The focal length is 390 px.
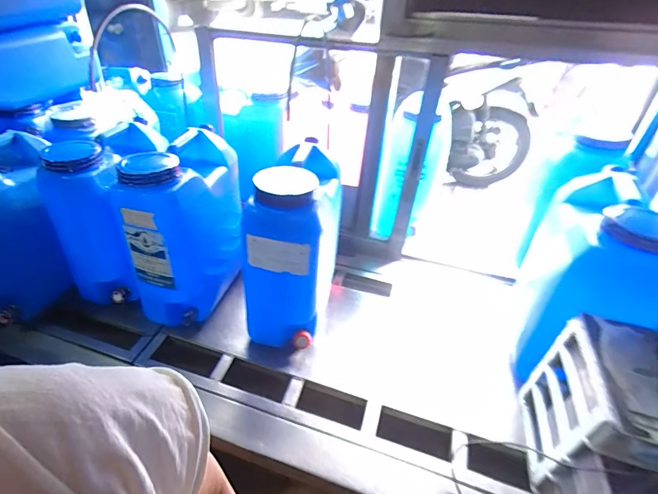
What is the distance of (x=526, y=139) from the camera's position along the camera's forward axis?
2389mm

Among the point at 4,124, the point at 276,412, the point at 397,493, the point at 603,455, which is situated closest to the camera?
the point at 603,455

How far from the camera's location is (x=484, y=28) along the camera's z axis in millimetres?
944

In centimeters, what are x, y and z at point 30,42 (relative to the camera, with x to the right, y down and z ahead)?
(-78.9, -54.0, 95.4)

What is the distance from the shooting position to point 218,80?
129.1 centimetres

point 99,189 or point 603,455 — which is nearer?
point 603,455

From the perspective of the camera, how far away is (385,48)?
0.924m

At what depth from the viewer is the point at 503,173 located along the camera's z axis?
95.02 inches

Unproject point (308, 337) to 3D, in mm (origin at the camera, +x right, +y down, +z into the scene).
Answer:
(-52, 211, 903)

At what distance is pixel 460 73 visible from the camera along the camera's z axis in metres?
1.999

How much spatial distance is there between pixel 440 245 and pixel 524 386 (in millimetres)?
854

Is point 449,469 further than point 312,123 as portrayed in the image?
No

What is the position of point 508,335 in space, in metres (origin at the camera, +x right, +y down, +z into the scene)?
(0.473, 0.235, 1.091)

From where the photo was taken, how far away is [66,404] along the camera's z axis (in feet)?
0.547

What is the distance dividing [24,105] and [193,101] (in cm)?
49.2

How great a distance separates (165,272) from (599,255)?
83.6cm

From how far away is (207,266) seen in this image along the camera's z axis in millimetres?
898

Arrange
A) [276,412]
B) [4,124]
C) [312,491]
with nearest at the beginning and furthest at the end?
[276,412] < [4,124] < [312,491]

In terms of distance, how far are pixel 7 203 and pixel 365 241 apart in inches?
36.22

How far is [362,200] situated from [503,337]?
1.759 feet

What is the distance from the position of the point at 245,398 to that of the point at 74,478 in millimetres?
709

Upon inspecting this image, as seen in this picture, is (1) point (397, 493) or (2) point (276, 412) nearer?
(1) point (397, 493)

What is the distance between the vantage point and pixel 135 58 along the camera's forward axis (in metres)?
1.230
